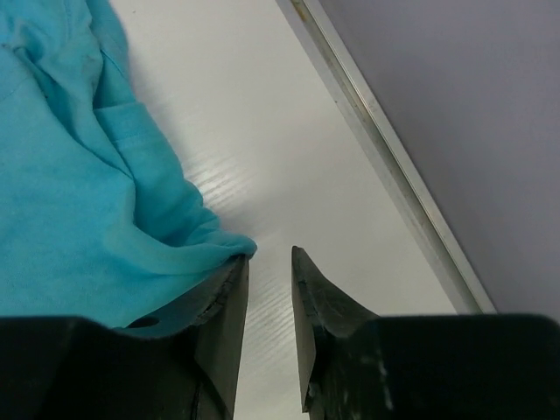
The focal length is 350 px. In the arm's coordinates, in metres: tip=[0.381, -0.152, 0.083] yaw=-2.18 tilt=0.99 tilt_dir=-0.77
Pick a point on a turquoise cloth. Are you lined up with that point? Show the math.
Turquoise cloth: at (108, 235)
Spot straight below the gripper: (250, 254)
Offset right in the picture ≈ -0.073 m
Offset up in the picture ≈ 0.011 m
Picture right, in the arm's axes = (cos(yaw), sin(yaw)) = (cos(-2.18), sin(-2.18)) = (-0.572, -0.820)
Picture up, in the arm's axes = (-sin(yaw), cos(yaw)) = (0.820, -0.572)
Move = offset right × picture right + offset up × picture up = -0.073 × (-0.572, -0.820) + 0.011 × (0.820, -0.572) = (0.051, 0.054) m
New position = tip + move = (0.381, -0.152) + (0.051, 0.054) = (0.432, -0.098) m
Length of the move = √(0.051² + 0.054²) = 0.074 m
Lined up (within 0.02 m)? 0.074 ≥ 0.02, so no
